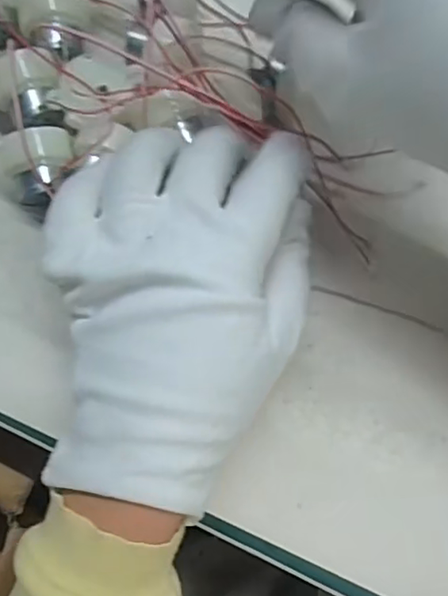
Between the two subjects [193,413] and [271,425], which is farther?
[271,425]

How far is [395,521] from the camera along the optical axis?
0.852 feet

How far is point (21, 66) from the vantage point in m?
0.280

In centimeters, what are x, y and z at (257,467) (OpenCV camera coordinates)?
(1.5, 7.7, 26.0)

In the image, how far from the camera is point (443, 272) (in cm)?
30.2

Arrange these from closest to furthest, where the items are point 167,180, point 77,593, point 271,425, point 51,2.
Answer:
point 77,593 → point 167,180 → point 271,425 → point 51,2

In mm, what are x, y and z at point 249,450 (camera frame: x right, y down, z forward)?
(12, 69, 261)

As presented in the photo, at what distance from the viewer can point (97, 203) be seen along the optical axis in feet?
0.779

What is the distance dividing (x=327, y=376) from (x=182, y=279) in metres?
0.097

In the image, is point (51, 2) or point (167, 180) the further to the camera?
point (51, 2)

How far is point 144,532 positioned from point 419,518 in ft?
0.435

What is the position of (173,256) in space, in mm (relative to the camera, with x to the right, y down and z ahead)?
(-19, -13, 218)

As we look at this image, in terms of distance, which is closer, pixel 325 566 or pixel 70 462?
pixel 70 462

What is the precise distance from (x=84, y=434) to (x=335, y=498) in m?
0.120

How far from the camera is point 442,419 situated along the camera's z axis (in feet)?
0.910

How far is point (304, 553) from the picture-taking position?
0.822ft

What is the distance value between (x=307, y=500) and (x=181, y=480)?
0.259 feet

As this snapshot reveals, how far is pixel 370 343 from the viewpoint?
287 mm

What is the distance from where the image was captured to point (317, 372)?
27.6 cm

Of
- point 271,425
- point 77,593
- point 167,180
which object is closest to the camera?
point 77,593

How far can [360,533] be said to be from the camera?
0.256m

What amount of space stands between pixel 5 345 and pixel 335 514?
0.170 meters

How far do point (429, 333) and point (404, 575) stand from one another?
0.113m
